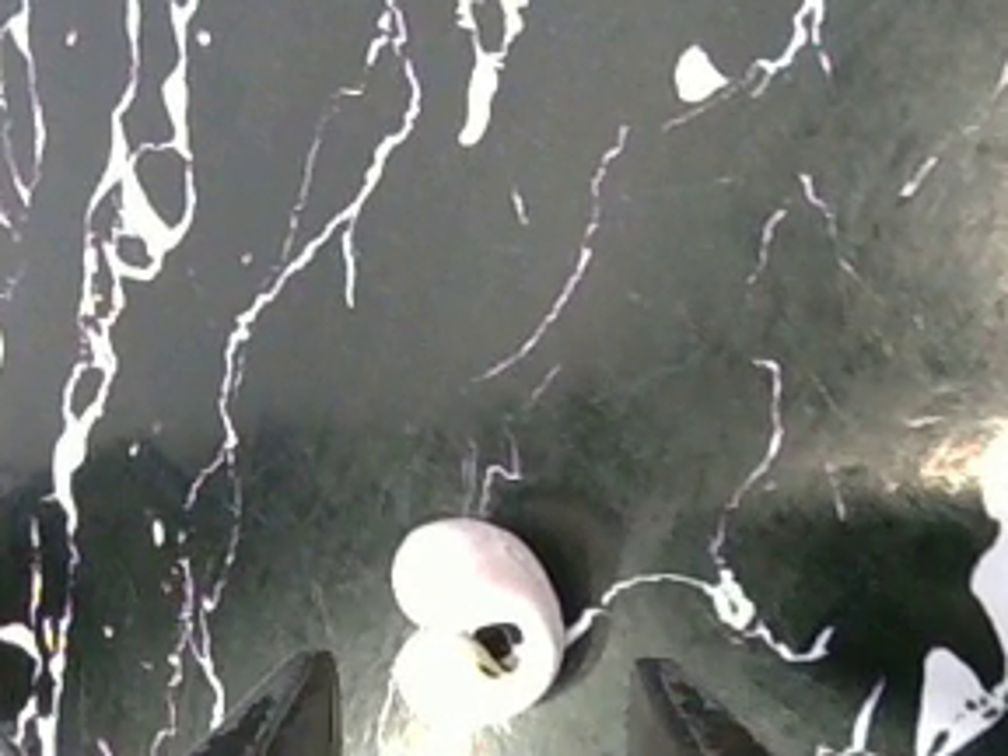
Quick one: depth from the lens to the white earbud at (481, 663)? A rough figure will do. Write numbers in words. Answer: eighteen centimetres
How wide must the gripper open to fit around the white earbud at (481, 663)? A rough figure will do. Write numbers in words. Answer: two centimetres
